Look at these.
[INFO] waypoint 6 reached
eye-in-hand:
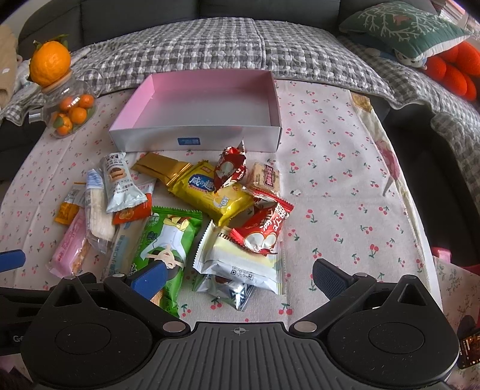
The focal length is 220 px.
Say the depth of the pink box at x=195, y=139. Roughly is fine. Approximately 0.29 meters.
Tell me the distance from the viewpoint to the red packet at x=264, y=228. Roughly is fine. Roughly 0.21 meters from the viewpoint.
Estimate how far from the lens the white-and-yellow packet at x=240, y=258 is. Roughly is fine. Close to 0.20 meters.
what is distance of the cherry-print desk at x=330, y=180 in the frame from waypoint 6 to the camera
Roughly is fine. The cherry-print desk at x=330, y=180 in the frame from waypoint 6 sits about 0.28 meters away.
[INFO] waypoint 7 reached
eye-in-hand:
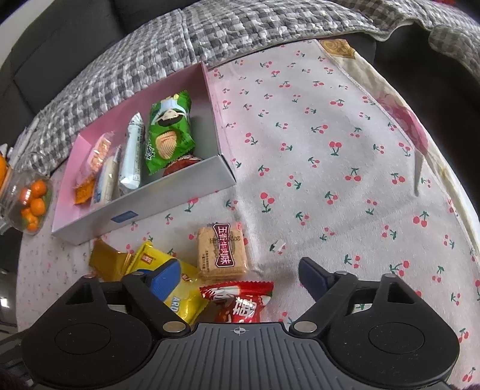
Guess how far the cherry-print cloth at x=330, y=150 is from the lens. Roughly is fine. 0.19 meters from the camera.
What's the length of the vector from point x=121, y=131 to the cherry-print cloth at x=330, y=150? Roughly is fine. My estimate is 0.31 meters.
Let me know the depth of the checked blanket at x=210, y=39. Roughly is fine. I'd estimate 0.28 meters.
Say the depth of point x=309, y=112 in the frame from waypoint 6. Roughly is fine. 0.37 meters, roughly.
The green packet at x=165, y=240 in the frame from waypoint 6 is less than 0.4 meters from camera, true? Yes.
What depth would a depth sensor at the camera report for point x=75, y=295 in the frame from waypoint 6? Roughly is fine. Depth: 0.07 meters.
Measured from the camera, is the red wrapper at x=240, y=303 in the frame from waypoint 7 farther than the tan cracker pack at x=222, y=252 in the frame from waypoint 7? No.
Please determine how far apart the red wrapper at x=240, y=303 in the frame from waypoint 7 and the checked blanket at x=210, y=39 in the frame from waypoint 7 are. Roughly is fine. ~0.36 meters
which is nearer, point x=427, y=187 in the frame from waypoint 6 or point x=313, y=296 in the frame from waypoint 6 Should be point x=313, y=296 in the frame from waypoint 6.
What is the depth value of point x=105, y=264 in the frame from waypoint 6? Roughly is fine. Approximately 0.22 meters.
